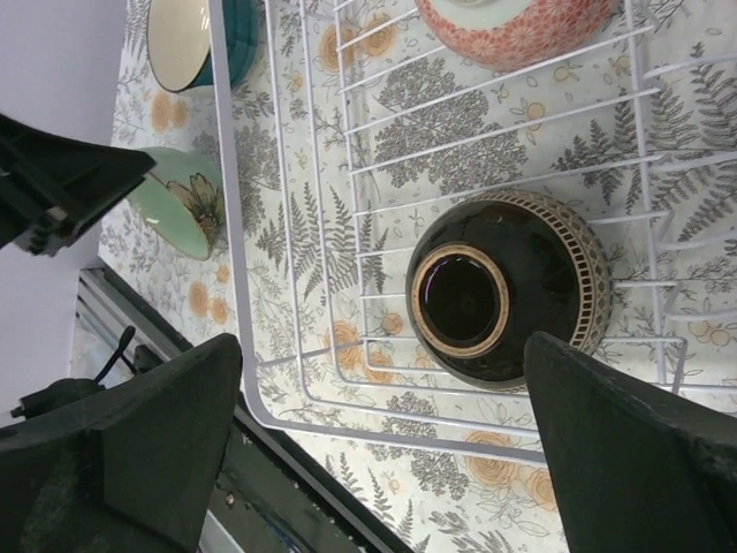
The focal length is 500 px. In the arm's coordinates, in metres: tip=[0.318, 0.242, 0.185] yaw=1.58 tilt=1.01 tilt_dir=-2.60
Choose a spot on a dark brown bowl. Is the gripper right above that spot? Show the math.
Dark brown bowl: at (508, 288)
Where the gripper would land: (515, 313)
Gap right in the picture ≈ -0.003 m
Gap up in the picture ≈ 0.011 m
Picture right, in the arm's axes = (cos(yaw), sin(yaw)) = (cos(1.58), sin(1.58)) = (-0.009, 1.000)
Picture up, in the arm's axes = (-sin(yaw), cos(yaw)) = (-1.000, -0.009)
Move = gap right × picture right + gap up × picture up = -0.003 × (-0.009, 1.000) + 0.011 × (-1.000, -0.009) = (-0.011, -0.003) m
Target = tip + move = (0.318, 0.242) + (-0.011, -0.003) = (0.307, 0.239) m
Distance to move = √((-0.011)² + (-0.003)²) = 0.011 m
Lined up (within 0.02 m)? 0.011 < 0.02, so yes
